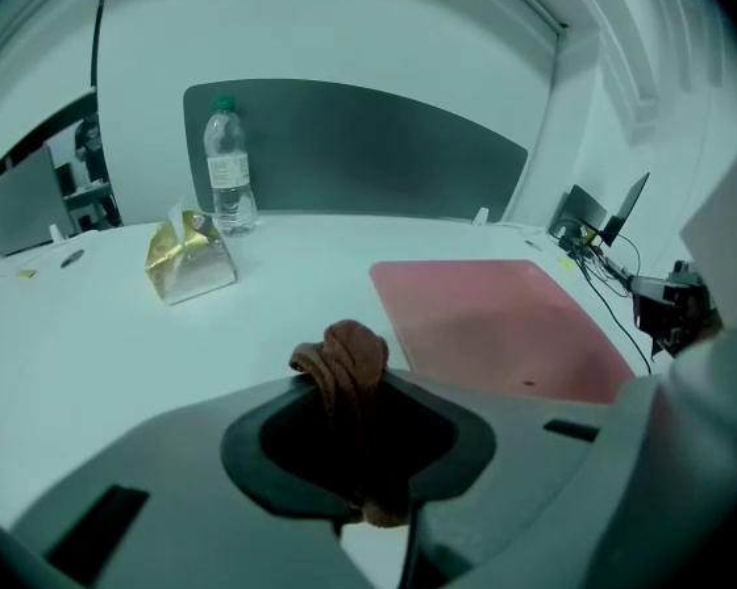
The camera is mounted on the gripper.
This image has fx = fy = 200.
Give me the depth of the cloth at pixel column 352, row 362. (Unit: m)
approx. 0.095m

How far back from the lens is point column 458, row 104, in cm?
approx. 47.7cm

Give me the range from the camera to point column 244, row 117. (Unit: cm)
approx. 21.1cm

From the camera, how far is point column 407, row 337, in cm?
approx. 20.8cm

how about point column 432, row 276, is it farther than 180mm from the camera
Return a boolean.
true

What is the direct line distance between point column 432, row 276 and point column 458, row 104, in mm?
approx. 676mm

